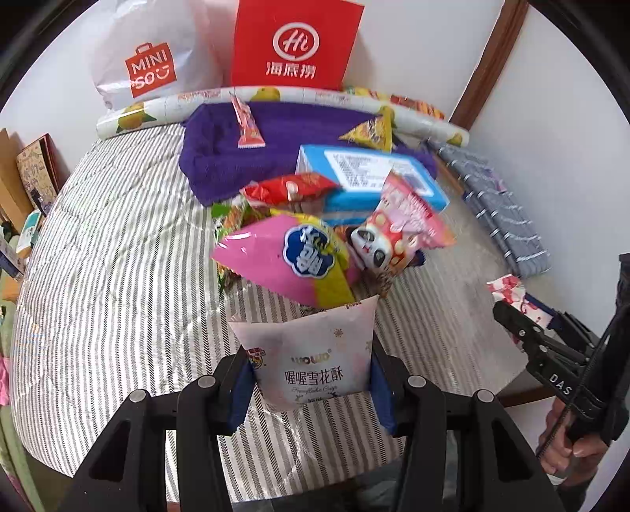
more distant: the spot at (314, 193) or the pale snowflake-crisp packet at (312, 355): the spot at (314, 193)
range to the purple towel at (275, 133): 337mm
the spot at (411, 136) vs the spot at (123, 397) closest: the spot at (123, 397)
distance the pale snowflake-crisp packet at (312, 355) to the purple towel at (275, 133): 357mm
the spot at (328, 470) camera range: 132mm
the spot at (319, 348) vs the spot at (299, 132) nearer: the spot at (319, 348)
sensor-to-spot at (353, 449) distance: 143mm
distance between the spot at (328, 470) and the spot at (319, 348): 118mm
